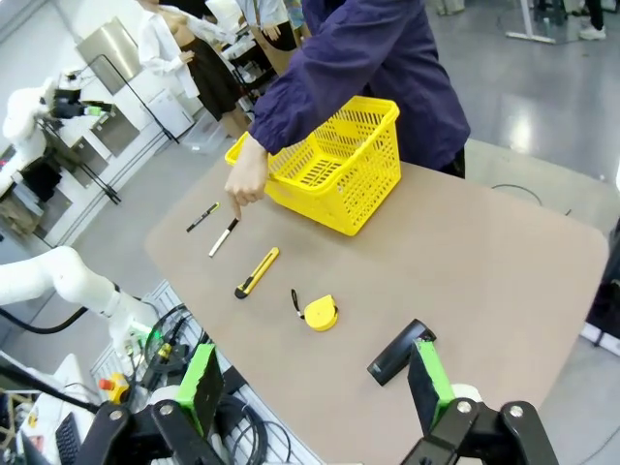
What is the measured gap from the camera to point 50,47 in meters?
2.66

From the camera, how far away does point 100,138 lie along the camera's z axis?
346.8 cm

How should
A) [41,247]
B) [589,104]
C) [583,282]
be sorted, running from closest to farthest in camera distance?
[583,282], [589,104], [41,247]

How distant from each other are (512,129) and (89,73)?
158.61 inches

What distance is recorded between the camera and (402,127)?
2.498 ft

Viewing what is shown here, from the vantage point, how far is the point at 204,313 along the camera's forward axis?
922mm

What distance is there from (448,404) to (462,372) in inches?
18.46

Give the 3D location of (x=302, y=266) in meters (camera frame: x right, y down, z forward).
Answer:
(-0.005, 0.054, 0.819)

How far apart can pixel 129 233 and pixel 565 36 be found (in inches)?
174.55

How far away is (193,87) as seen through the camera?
219.5 centimetres

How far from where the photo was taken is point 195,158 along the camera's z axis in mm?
3305

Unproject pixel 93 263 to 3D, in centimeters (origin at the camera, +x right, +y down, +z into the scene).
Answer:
(-223.2, 21.5, 327.8)

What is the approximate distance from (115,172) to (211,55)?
223.3 cm

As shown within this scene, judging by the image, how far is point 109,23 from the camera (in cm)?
293.7

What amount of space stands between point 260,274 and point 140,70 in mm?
3712

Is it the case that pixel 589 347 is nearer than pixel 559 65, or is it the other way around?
pixel 589 347

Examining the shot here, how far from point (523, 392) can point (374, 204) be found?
1.573 feet

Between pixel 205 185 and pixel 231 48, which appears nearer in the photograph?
pixel 205 185

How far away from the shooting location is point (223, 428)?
74.3 cm

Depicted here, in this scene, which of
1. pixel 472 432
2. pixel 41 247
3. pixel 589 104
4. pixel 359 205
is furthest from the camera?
pixel 41 247

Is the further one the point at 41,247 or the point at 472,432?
the point at 41,247

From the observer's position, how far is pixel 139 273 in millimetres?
2635

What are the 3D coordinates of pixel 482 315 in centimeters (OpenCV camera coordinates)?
(29.3, 11.8, 52.3)
